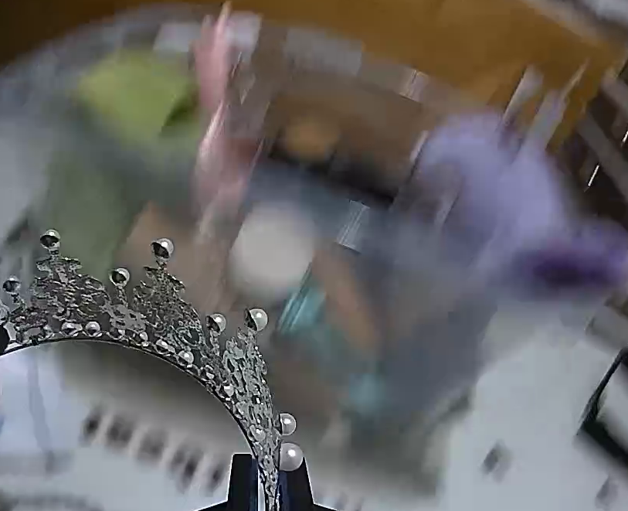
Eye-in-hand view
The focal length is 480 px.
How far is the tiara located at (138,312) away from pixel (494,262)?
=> Best guess: 16 cm.
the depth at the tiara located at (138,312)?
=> 16 cm or so.
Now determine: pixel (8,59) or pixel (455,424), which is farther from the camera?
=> Looks like pixel (8,59).
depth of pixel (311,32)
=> Approximately 99 cm.
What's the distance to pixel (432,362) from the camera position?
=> Roughly 29 cm.
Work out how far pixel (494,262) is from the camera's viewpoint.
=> Looks like 22 cm.
